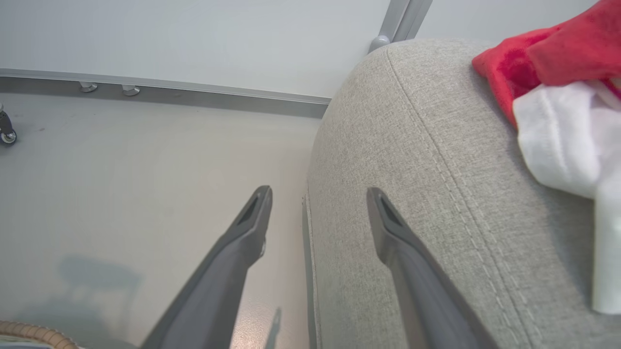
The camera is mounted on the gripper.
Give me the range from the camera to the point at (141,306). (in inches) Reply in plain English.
The z-distance from the camera to the point at (141,306) is 13.2 in.
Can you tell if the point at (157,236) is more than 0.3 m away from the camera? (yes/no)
yes
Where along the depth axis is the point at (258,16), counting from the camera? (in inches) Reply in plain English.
Looking through the camera, the point at (258,16) is about 17.0 in away.
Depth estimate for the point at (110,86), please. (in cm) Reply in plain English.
The point at (110,86) appears at a camera distance of 59.6 cm.
